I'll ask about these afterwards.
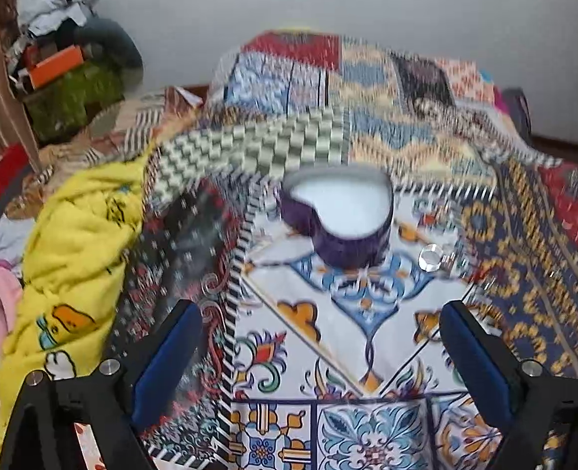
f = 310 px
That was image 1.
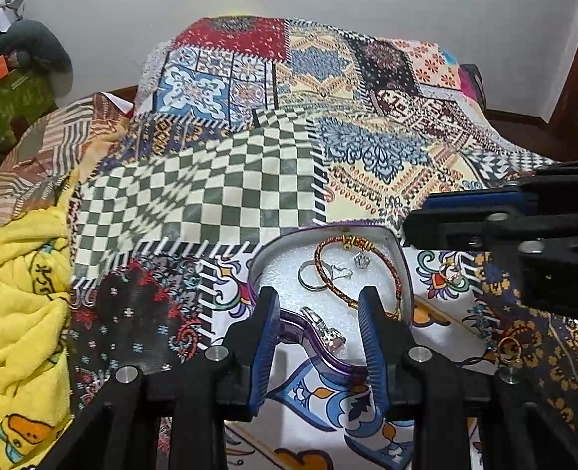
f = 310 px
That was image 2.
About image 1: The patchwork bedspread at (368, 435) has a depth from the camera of 14.2 centimetres.
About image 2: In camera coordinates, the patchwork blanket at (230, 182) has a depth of 23.0 centimetres.
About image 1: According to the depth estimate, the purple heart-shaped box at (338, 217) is 24.3 centimetres from the camera.
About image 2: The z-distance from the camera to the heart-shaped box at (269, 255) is 18.9 centimetres.
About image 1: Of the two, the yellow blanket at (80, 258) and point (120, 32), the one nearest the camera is the yellow blanket at (80, 258).
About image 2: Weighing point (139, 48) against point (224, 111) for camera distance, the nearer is point (224, 111).
